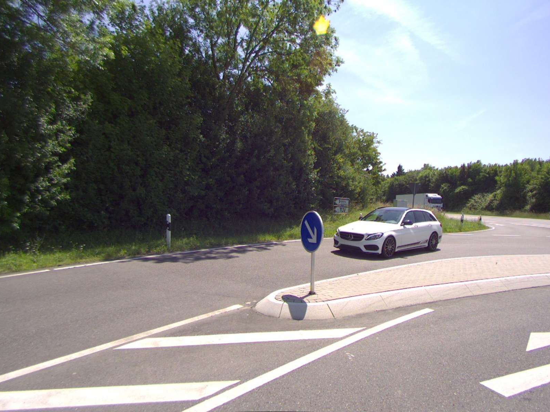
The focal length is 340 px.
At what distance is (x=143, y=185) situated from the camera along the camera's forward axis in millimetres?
12495

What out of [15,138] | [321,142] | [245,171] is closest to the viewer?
[15,138]

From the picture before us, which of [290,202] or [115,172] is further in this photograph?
[290,202]

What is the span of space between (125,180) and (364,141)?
23786 millimetres

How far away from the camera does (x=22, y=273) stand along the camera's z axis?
6.57m

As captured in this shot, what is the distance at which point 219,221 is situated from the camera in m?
15.1

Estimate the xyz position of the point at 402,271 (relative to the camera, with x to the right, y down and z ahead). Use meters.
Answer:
(2.62, 1.30, 6.98)

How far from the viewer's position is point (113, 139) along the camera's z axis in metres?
12.1

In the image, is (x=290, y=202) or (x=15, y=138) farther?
(x=290, y=202)

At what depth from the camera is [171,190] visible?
13558 millimetres

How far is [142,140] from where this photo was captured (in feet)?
41.0

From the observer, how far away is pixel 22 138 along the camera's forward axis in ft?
28.7

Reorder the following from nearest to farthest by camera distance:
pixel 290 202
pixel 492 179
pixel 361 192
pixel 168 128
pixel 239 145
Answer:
pixel 168 128, pixel 239 145, pixel 290 202, pixel 361 192, pixel 492 179

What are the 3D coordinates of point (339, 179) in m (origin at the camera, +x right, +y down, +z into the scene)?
(4.46, -1.76, 23.29)

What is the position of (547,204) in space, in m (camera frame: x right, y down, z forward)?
(38.14, -0.18, 47.35)

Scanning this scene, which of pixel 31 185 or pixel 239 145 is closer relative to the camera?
pixel 31 185

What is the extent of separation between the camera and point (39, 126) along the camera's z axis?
854 centimetres

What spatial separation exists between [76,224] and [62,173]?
6.31ft

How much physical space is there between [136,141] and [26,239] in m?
4.58

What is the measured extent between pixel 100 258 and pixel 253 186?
8461 millimetres

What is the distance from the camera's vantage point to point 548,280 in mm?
6931

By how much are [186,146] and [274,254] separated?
6.91 m

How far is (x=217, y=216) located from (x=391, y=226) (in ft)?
26.4
